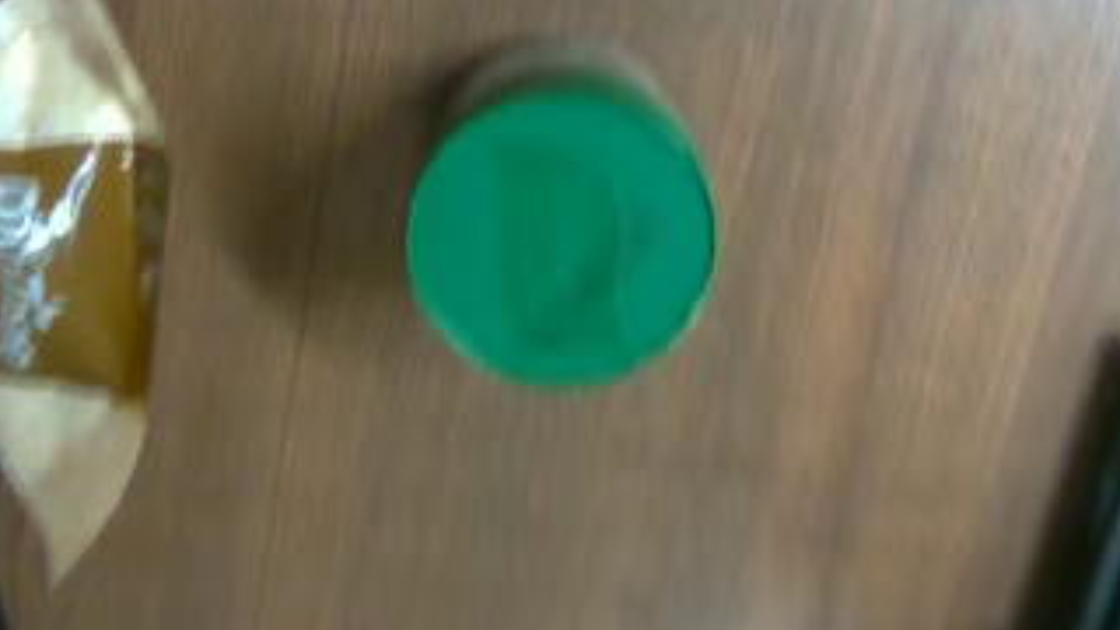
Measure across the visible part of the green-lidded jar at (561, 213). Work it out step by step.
Real size ≈ 6.4 cm
Opposite edges: (411, 213), (715, 213)
Size in the image = 715 − 411 = 304 px
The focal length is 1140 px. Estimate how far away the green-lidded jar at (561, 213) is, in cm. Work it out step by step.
Depth = focal length × real size / size in the image = 1140 × 6.4 / 304 = 24.0 cm
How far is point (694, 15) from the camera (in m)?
0.313
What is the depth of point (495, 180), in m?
0.238
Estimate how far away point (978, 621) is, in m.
0.367
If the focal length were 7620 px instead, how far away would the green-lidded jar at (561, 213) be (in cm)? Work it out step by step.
Depth = focal length × real size / size in the image = 7620 × 6.4 / 304 = 160.4 cm
